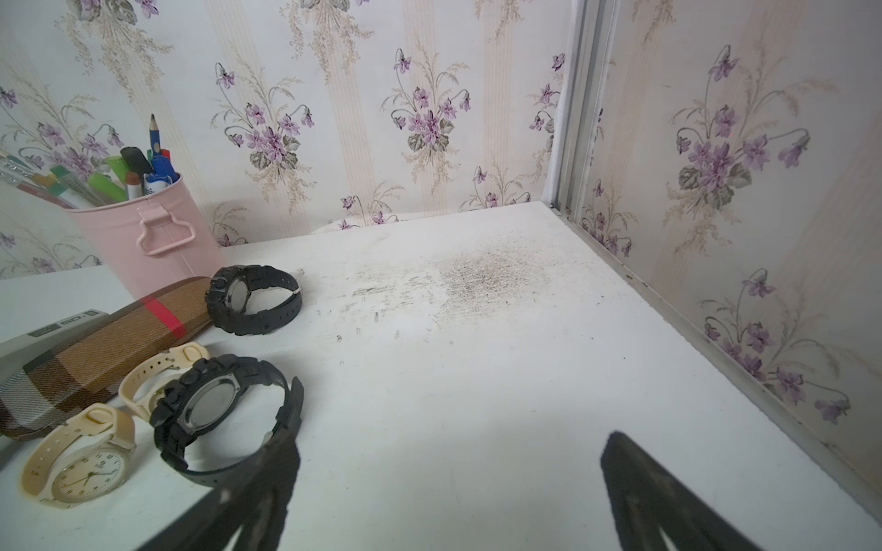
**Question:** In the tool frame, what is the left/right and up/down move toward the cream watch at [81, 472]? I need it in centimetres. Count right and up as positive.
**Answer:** [-21.7, -9.3]

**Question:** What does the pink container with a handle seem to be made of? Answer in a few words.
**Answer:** Painted metal, it seems

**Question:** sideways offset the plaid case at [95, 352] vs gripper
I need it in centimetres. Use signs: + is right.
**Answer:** -27.9

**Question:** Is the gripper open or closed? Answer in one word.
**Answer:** Open

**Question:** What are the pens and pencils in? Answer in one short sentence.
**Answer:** The pens and pencils are in a pink bucket.

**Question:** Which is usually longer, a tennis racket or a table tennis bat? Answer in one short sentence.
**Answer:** A tennis racket is usually longer than a table tennis bat.

